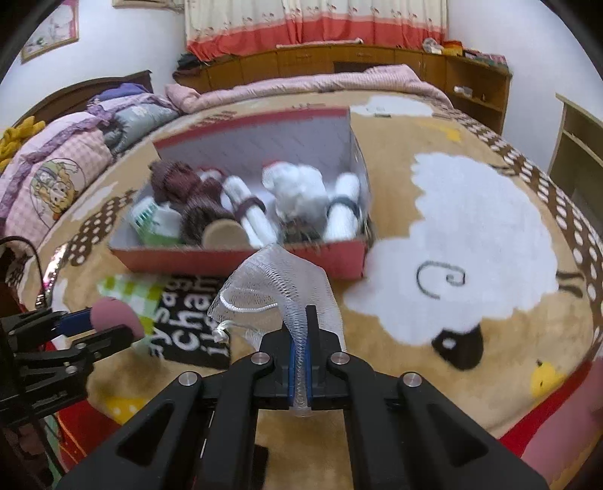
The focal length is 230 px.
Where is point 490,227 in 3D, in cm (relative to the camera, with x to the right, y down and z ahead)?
(22.0, -3.0, 20.4)

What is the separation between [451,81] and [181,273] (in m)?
2.35

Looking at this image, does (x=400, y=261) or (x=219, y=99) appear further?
(x=219, y=99)

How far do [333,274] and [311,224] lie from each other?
49 millimetres

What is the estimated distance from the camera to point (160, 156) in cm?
27.8

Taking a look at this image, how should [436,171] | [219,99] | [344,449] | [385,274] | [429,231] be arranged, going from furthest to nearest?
[219,99]
[436,171]
[429,231]
[385,274]
[344,449]

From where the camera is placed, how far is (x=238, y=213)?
0.737 ft

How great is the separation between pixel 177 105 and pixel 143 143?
0.42 m

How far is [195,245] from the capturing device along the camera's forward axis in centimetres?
22.1

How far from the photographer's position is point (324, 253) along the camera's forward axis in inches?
6.54

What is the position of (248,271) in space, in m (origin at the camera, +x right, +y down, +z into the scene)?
(-0.028, 0.010, 0.120)

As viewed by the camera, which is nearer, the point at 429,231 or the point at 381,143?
the point at 429,231

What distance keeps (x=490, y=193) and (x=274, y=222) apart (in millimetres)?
301

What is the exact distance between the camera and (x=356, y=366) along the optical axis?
0.07m

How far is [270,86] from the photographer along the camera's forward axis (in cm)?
90.3

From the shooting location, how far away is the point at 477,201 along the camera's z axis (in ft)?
0.77

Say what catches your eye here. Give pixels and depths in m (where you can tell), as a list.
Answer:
- white mesh bag [279, 283]
- sponge [113, 313]: 0.130 m
- tan cartoon blanket [471, 234]: 0.203 m

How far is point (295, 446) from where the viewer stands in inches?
4.81
